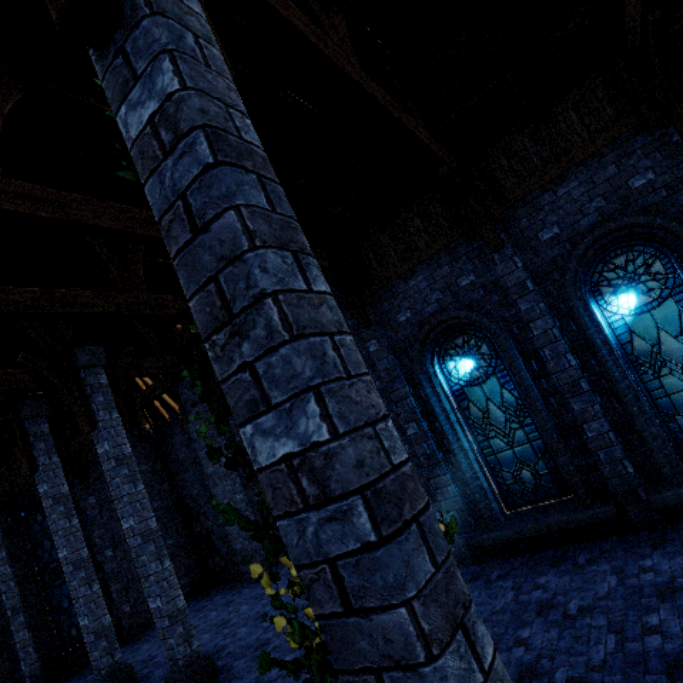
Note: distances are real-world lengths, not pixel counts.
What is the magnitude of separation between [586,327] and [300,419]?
741 cm

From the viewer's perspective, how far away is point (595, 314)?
8.00 meters

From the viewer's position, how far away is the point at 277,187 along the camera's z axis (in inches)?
84.2

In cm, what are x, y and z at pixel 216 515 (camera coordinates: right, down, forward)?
(-492, 679, 1706)

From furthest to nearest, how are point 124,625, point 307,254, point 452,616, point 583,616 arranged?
point 124,625 > point 583,616 > point 307,254 > point 452,616

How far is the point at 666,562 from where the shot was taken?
6.43 meters

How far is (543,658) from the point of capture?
5.36 metres

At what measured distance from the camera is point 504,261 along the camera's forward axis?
8.60m

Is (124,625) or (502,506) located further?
(124,625)

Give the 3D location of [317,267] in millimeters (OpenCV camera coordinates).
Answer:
(-117, -329, 2086)

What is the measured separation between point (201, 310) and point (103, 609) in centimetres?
1157

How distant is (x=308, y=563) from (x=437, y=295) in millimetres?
8093

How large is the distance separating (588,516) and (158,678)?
977 cm

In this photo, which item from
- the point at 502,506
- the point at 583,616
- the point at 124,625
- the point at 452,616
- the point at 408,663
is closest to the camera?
the point at 408,663

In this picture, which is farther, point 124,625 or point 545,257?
point 124,625

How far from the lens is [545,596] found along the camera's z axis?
22.2ft

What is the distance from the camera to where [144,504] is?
8965 mm

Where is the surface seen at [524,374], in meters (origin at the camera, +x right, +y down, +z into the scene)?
(3.21, 0.61, 8.32)

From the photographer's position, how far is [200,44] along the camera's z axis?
219 cm

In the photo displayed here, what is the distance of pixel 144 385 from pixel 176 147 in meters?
17.5

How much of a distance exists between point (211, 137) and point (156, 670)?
12.8 metres

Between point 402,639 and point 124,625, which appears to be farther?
point 124,625

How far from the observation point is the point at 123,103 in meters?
2.10
